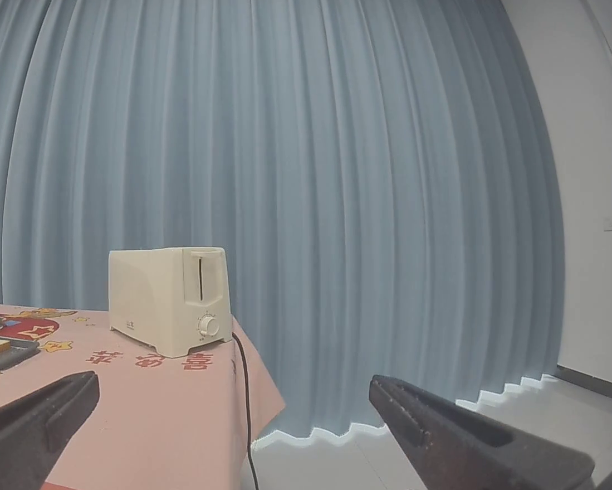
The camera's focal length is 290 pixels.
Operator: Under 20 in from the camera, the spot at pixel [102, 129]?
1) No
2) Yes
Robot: 1
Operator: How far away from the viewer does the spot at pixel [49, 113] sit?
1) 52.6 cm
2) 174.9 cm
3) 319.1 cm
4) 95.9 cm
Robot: 4
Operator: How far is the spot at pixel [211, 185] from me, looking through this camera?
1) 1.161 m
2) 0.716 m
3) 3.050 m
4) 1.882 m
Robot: 1
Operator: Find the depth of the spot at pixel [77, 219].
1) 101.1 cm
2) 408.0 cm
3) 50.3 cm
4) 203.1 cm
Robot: 1
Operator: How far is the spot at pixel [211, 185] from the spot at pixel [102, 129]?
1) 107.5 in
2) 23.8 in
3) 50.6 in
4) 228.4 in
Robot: 2
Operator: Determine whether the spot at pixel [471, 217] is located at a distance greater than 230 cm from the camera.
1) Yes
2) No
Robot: 2
